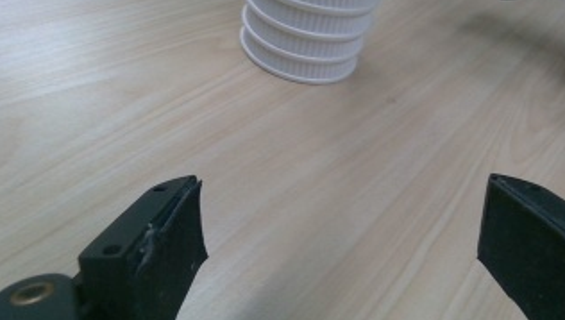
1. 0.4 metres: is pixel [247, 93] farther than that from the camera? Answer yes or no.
No
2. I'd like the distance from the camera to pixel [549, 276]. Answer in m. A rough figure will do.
It's 0.07 metres away.
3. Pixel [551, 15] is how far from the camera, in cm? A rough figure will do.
40 centimetres or so.
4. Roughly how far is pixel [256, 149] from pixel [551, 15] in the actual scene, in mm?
Best guess: 397 millimetres.
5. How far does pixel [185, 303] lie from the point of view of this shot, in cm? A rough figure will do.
Looks like 14 centimetres.
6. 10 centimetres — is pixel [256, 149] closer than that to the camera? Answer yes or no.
No
